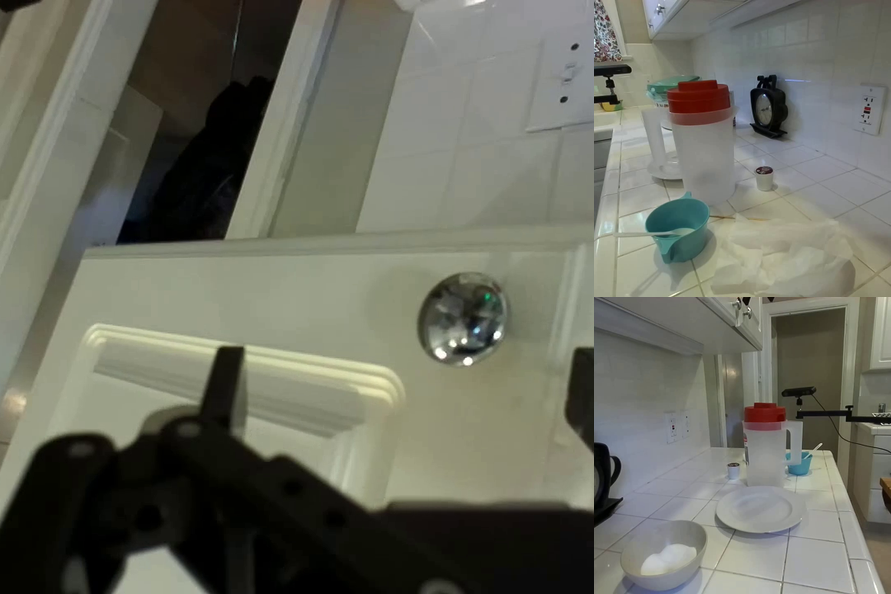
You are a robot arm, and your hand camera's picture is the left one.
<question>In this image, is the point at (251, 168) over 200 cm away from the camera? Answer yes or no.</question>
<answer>no</answer>
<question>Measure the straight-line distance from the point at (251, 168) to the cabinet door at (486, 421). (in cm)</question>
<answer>roughly 76.6 cm</answer>
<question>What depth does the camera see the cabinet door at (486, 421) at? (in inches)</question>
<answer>roughly 7.5 in</answer>
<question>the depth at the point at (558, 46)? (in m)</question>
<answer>roughly 0.626 m</answer>
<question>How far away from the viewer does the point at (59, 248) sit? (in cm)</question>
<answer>roughly 159.4 cm</answer>
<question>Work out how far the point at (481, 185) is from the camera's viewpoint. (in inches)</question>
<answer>roughly 24.8 in</answer>
